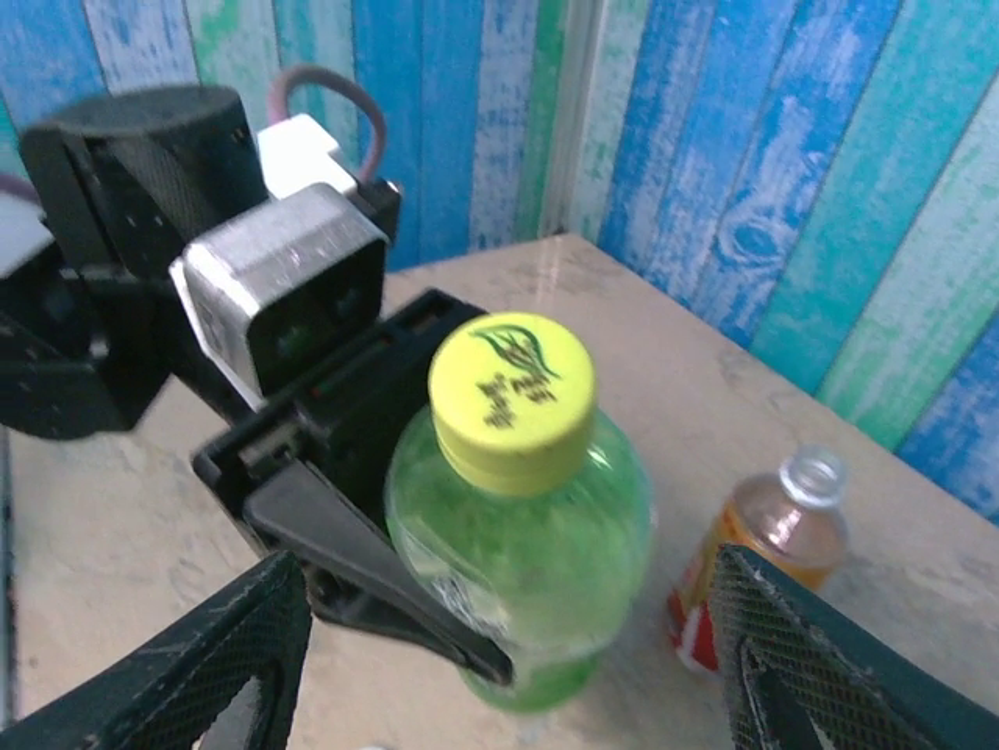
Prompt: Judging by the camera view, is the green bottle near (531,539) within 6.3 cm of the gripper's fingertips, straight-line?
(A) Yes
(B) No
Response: A

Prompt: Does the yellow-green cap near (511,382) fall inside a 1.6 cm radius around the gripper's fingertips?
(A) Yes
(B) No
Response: B

